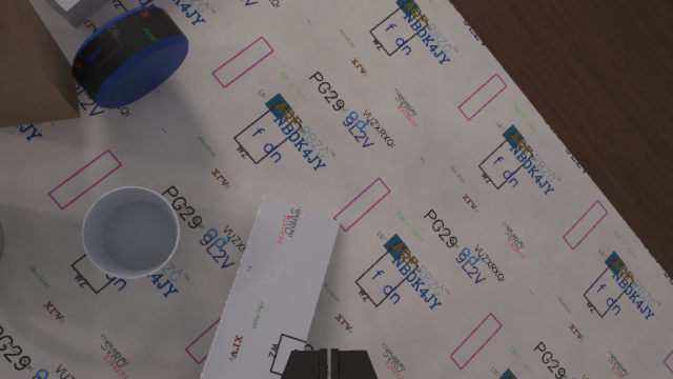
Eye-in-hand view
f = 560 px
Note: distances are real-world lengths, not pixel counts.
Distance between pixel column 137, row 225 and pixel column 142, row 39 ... 15 cm
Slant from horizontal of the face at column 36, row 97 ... 90°
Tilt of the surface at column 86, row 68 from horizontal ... 52°
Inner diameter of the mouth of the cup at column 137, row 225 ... 6 cm
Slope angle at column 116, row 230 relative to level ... 0°
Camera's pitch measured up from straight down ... 16°
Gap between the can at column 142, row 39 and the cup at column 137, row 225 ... 7 cm
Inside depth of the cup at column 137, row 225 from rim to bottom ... 6 cm
